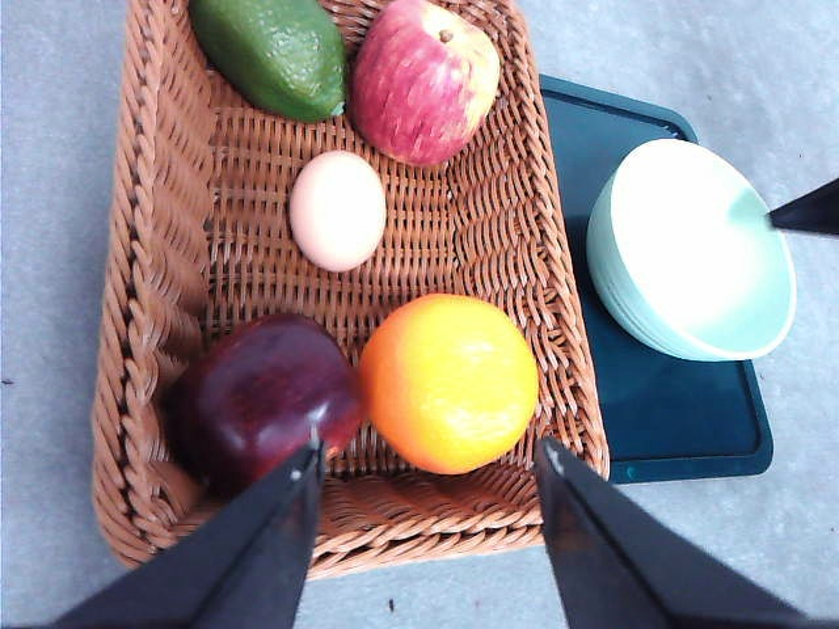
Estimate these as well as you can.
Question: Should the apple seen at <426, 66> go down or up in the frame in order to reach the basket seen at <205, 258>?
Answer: down

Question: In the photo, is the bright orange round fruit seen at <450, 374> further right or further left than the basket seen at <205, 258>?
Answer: right

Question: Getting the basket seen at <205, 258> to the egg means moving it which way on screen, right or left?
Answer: right

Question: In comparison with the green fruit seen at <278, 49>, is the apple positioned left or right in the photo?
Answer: right

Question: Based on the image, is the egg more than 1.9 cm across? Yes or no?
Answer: Yes.

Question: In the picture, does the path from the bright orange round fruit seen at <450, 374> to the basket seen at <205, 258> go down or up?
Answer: up

